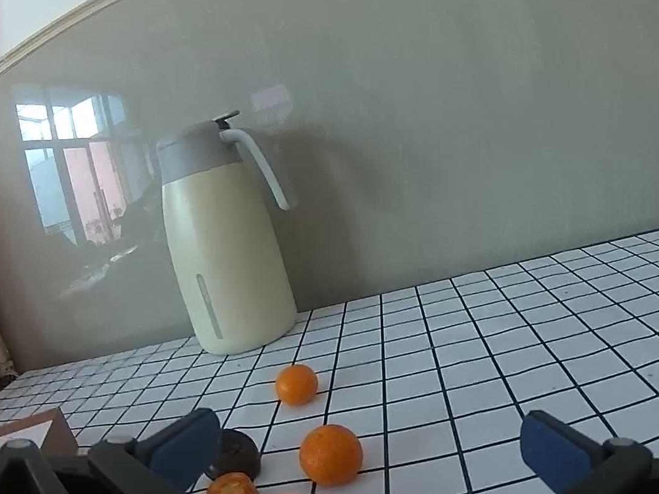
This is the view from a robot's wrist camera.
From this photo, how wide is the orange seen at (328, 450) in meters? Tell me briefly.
0.039 metres
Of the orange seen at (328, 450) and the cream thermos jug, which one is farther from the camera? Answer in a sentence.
The cream thermos jug, it's more distant.
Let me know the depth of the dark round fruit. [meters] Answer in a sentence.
It's 0.298 metres away.
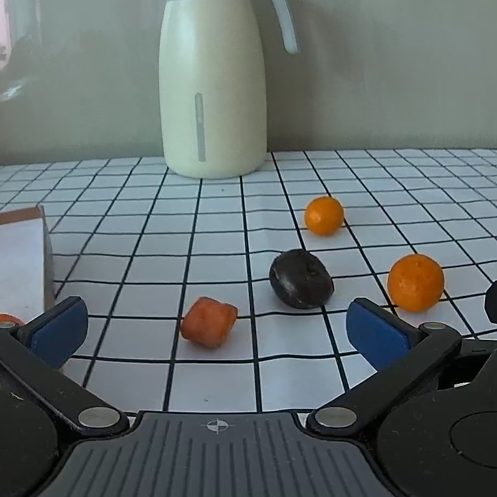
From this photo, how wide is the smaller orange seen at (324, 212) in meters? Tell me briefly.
0.035 metres
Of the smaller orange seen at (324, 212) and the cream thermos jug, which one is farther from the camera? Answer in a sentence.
The cream thermos jug, it's more distant.
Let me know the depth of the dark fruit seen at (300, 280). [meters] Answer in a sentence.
It's 0.248 metres away.
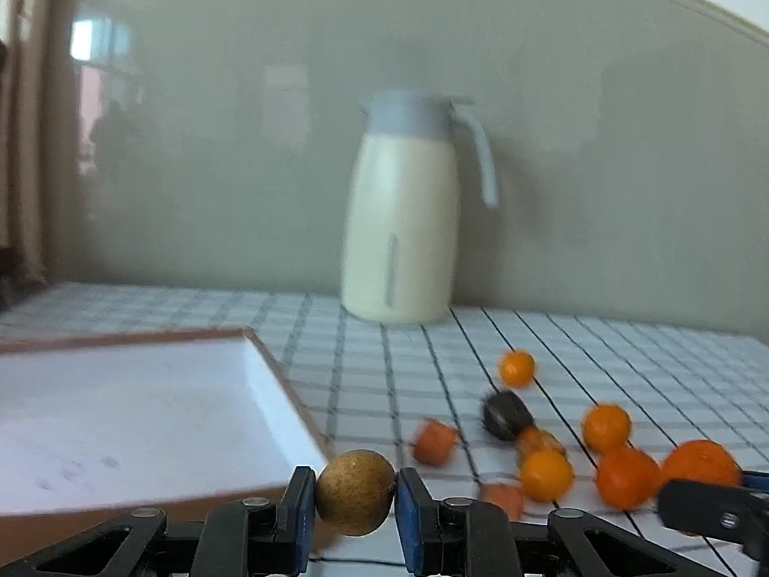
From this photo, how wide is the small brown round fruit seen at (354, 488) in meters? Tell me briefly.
0.021 metres
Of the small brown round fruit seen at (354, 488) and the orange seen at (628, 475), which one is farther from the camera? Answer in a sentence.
The orange, it's more distant.
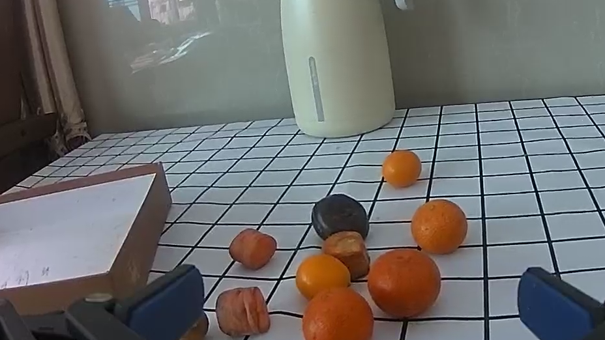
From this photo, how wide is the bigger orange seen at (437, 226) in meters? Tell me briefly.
0.039 metres
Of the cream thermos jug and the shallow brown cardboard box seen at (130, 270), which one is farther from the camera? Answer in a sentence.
The cream thermos jug, it's more distant.
